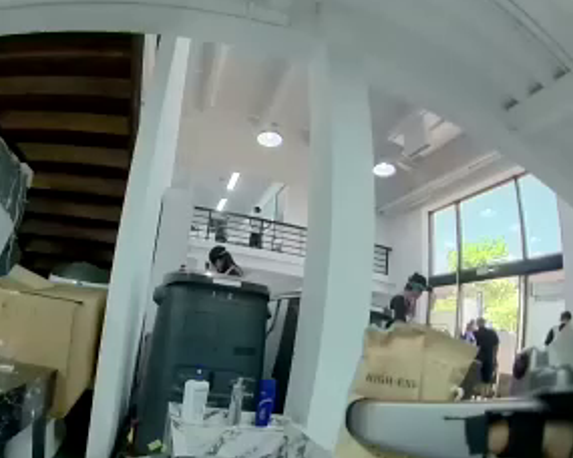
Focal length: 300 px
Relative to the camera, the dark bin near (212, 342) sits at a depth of 1.28m.
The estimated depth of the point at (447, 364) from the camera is 0.18m.
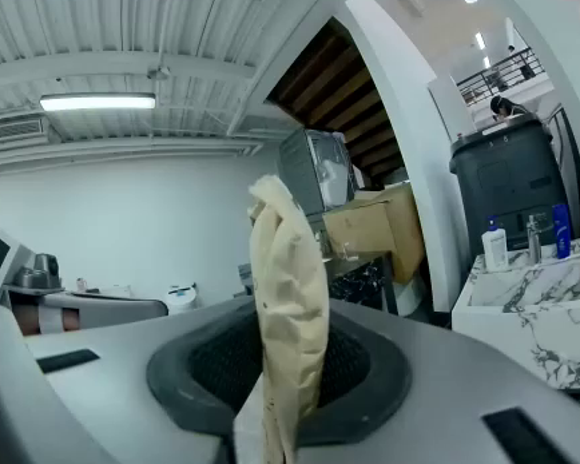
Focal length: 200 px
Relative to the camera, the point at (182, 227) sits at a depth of 2.81m.
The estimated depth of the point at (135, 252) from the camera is 2.44m.
